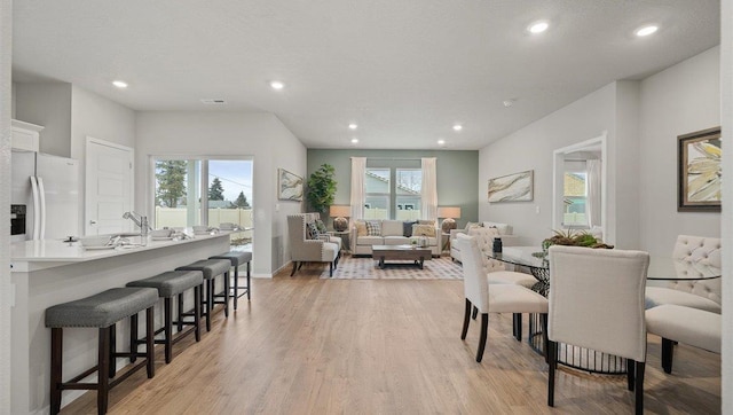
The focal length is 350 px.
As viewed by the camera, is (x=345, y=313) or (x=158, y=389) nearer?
(x=158, y=389)

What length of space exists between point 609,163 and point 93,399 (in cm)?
538

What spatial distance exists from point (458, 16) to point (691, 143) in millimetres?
2784

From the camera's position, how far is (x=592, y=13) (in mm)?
2750

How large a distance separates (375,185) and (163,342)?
725 centimetres

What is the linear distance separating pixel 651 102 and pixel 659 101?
0.33ft

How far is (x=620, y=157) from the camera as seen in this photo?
4.19 meters

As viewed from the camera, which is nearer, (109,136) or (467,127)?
(109,136)

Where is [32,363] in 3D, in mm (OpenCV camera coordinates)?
(-1706, 799, 1786)

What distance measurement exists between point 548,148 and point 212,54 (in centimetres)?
510

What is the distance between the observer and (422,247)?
696 centimetres

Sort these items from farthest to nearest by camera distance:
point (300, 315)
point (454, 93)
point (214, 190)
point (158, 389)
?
point (214, 190) → point (454, 93) → point (300, 315) → point (158, 389)

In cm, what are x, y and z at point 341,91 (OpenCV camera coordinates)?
(-33, -154, 463)

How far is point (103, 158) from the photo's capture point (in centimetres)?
506

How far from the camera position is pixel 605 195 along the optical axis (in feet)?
14.4

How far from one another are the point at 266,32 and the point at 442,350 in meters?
3.11

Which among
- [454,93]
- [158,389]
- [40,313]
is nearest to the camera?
[40,313]

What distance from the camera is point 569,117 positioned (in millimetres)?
5129

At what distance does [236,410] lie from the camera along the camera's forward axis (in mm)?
1989

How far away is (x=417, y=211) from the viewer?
9.43 m

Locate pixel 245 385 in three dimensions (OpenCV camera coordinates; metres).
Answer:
(-0.79, 1.16, 2.27)

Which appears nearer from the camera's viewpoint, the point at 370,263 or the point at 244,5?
the point at 244,5

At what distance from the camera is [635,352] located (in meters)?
1.88
